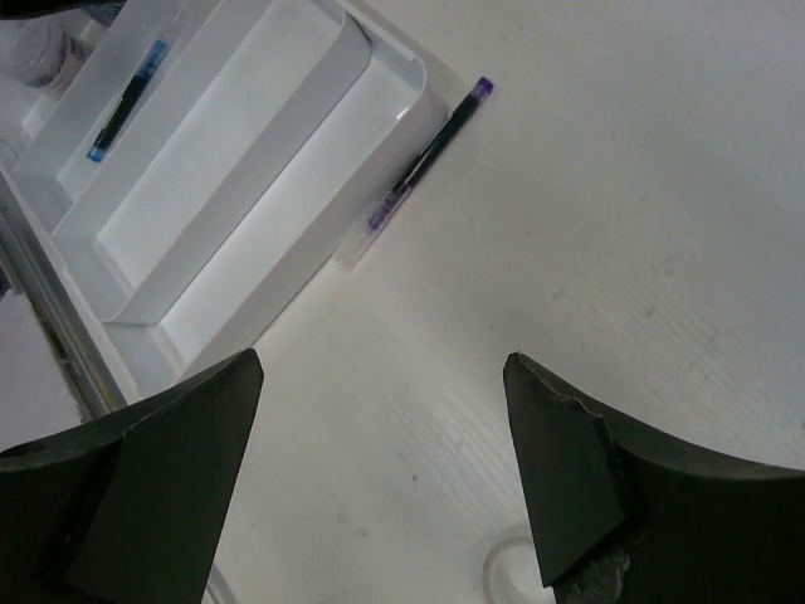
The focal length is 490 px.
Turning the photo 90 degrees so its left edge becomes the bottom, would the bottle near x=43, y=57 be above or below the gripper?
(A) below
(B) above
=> A
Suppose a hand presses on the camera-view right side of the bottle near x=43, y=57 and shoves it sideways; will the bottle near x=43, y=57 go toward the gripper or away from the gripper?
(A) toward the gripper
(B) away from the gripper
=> B
